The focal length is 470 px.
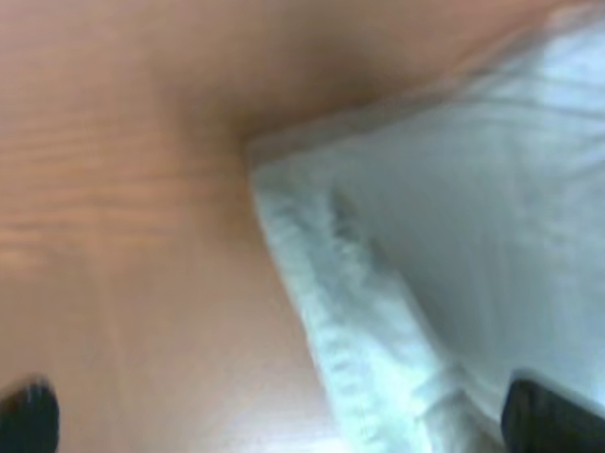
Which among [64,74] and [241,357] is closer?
[241,357]

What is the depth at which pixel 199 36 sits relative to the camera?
0.282m

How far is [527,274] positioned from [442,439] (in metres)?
0.097

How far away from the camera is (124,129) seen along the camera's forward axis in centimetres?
27.6

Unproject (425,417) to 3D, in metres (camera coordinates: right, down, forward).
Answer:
(0.063, 0.099, 0.244)

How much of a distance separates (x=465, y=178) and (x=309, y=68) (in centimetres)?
10.8

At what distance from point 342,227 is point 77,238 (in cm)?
15.5

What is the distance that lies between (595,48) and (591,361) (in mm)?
169

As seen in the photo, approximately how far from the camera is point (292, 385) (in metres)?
0.253

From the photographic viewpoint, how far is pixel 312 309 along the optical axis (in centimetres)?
25.5

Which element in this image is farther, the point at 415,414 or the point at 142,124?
the point at 142,124

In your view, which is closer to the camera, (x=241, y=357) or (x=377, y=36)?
(x=241, y=357)

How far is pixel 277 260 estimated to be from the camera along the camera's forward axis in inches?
10.28

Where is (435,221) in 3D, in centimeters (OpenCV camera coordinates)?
(7.2, -0.3, 26.1)

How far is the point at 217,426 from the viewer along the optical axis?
251mm

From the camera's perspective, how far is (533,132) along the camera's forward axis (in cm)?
26.4

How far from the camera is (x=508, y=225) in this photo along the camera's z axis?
0.849 ft

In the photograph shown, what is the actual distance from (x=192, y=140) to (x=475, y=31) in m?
0.174

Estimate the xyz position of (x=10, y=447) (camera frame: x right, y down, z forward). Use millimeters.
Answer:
(-49, 37, 74)

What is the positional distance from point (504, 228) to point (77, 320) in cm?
24.5

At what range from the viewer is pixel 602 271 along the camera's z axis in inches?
9.94
